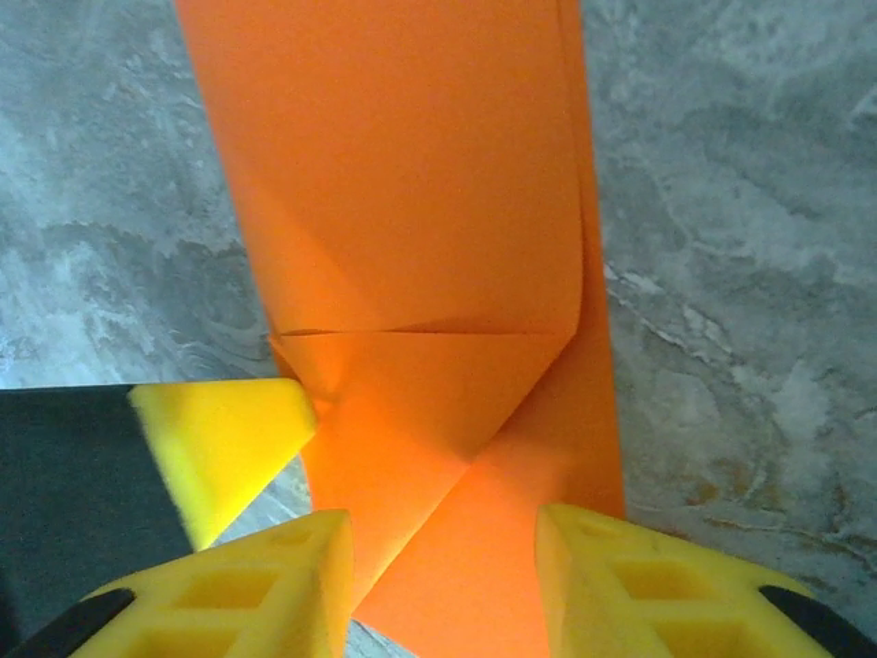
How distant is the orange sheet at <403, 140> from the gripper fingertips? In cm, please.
~7 cm
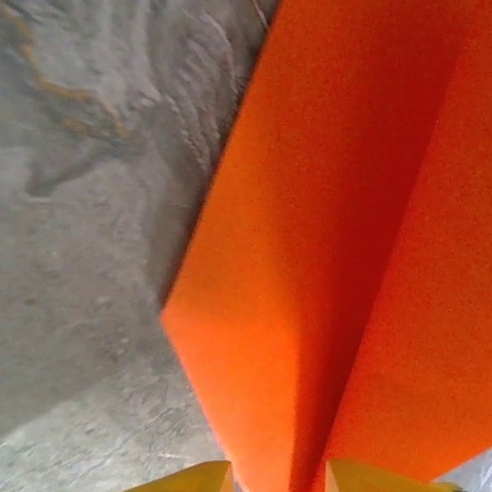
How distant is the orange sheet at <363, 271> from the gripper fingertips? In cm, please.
~5 cm
